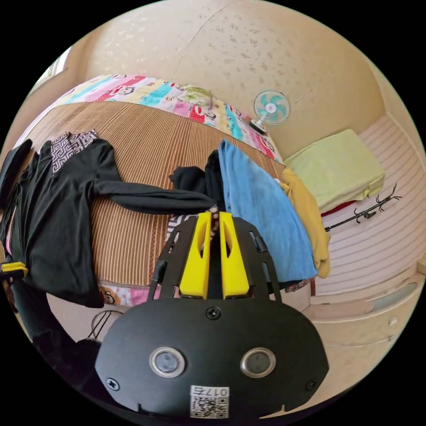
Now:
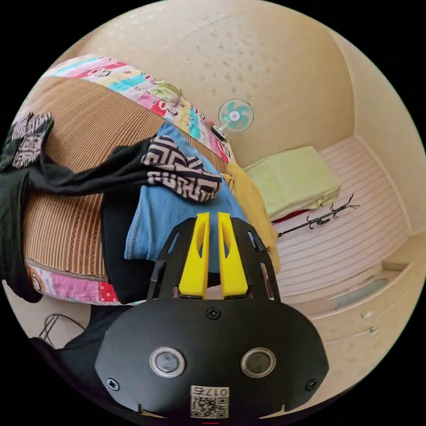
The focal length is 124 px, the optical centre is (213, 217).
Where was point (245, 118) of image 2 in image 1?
[282, 109]
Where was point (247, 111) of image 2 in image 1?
[282, 100]
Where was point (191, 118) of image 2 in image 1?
[229, 117]
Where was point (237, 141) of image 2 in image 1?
[278, 133]
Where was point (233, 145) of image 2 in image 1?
[274, 138]
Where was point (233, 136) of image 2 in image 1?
[273, 128]
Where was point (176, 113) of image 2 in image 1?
[214, 116]
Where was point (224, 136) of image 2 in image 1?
[264, 130]
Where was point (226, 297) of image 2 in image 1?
on the gripper
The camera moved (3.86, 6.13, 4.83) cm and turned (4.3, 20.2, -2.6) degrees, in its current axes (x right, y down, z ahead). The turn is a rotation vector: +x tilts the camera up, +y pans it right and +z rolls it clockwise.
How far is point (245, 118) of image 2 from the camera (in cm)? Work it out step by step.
In image 1: (282, 109)
Lens distortion: too large to triangulate
Estimated depth ≈ 88.7 cm
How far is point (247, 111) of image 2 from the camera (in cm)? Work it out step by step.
In image 1: (282, 100)
Lens distortion: too large to triangulate
Estimated depth ≈ 83.0 cm
